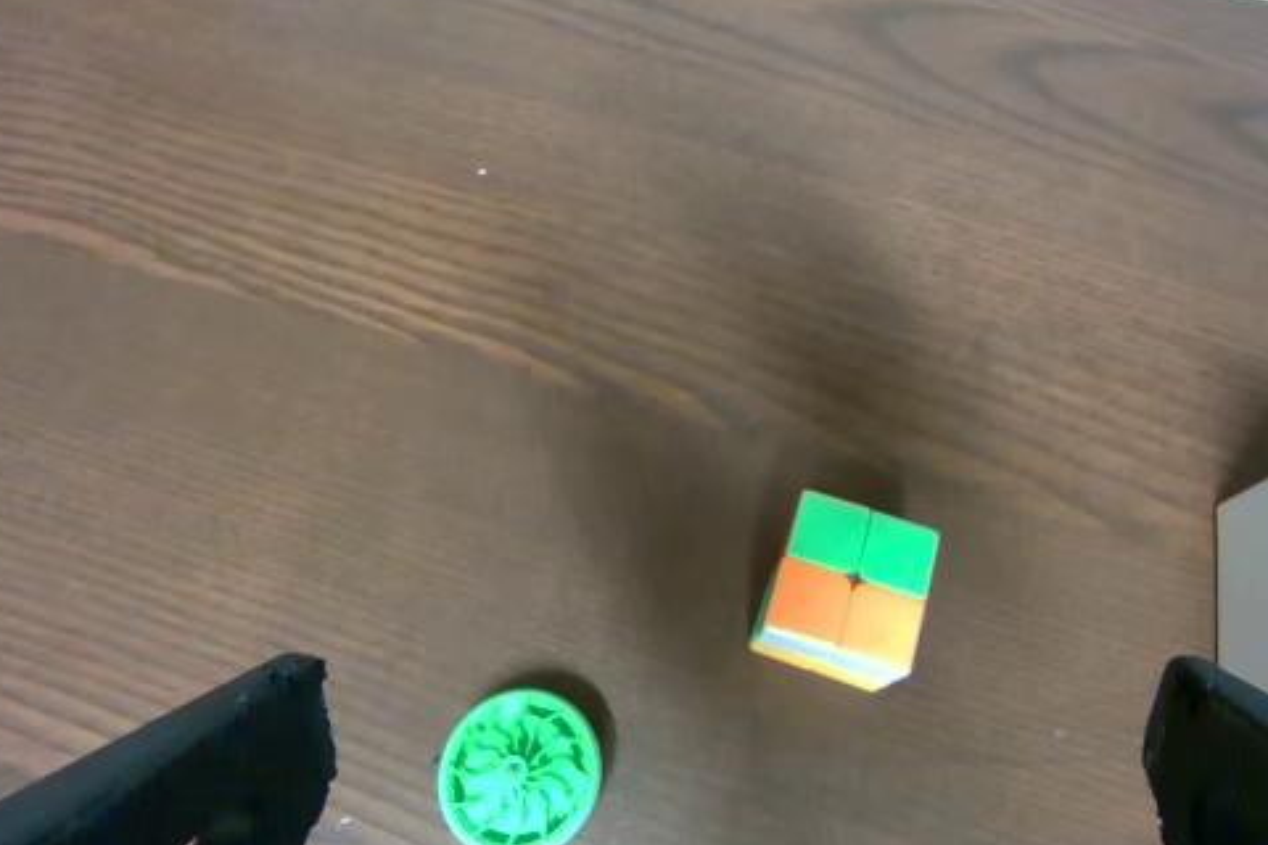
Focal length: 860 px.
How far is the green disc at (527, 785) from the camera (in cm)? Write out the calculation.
True span ≈ 5.0 cm
Opposite edges: (464, 722), (575, 832)
Span in pixels = √((575 − 464)² + (832 − 722)²) = 156 px
Depth = focal length × true span ÷ span in pixels = 860 × 5.0 ÷ 156 = 27.6 cm
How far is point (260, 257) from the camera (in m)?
0.372
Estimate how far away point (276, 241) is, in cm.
37.6
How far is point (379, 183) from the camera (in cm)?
39.2
